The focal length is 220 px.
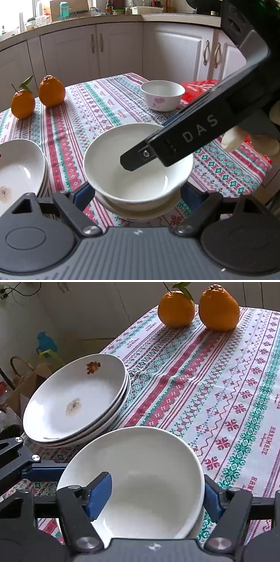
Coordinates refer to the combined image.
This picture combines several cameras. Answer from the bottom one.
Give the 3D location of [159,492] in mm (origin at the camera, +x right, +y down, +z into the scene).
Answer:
(13, 50, 155)

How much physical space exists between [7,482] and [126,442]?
10.0 cm

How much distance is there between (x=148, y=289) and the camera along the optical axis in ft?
3.56

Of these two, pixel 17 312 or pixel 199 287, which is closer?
pixel 199 287

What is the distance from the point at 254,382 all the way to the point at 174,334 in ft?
0.70

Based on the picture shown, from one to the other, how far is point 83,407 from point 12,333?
62.71 inches

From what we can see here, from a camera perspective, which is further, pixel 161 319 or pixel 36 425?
pixel 161 319

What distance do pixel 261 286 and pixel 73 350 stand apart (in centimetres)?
152.7

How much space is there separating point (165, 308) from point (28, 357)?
156.0 cm

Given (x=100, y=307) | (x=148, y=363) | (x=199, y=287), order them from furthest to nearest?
(x=100, y=307), (x=199, y=287), (x=148, y=363)

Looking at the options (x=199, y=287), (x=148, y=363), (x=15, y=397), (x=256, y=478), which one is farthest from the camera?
(x=15, y=397)

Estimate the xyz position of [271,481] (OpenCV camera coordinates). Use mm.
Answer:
(132, 59, 193)

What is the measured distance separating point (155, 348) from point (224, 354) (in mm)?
133

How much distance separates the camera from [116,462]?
0.17m

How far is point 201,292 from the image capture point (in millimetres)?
943

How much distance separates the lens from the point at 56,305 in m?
1.54

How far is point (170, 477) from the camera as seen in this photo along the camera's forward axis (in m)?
0.15

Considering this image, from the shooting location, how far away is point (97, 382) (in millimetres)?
364

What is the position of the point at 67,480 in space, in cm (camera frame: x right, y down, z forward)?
(-5.7, 4.5, 16.5)

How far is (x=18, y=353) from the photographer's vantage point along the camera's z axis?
5.030 feet

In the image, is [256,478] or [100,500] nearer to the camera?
[100,500]

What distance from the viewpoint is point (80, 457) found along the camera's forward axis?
0.17 m

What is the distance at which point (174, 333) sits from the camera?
436mm
